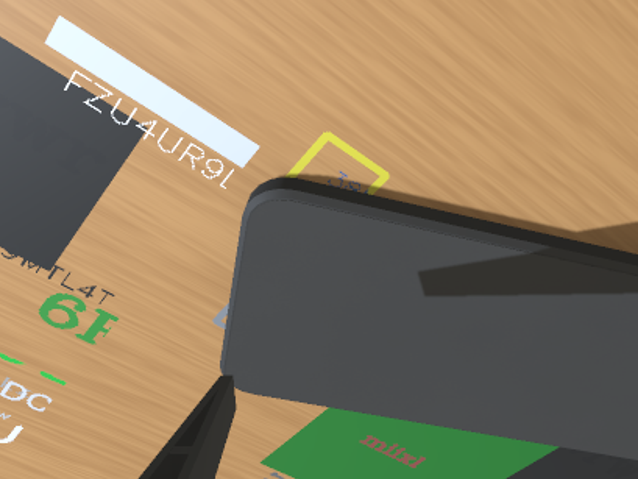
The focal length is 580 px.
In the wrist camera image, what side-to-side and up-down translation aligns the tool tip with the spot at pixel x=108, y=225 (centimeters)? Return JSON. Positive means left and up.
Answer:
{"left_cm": 9.2, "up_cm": 1.9}
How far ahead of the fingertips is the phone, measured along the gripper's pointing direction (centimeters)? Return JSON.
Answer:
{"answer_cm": 3.6}
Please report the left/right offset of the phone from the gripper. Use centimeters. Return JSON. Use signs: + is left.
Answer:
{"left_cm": -1.0}
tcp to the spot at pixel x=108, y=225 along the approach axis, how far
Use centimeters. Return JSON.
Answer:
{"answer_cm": 4.0}
